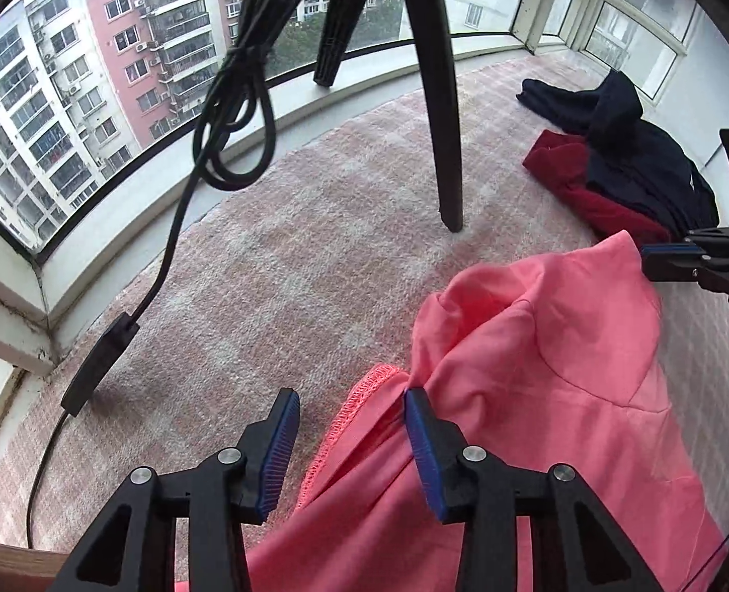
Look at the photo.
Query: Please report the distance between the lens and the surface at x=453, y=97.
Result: I'd estimate 11.5 cm.
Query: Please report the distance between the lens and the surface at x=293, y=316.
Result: I'd estimate 14.6 cm.
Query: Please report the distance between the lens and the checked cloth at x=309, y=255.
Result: I'd estimate 16.2 cm.
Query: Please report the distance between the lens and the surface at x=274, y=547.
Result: I'd estimate 8.4 cm.
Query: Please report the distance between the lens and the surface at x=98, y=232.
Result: I'd estimate 14.0 cm.
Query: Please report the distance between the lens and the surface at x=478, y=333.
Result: I'd estimate 12.6 cm.
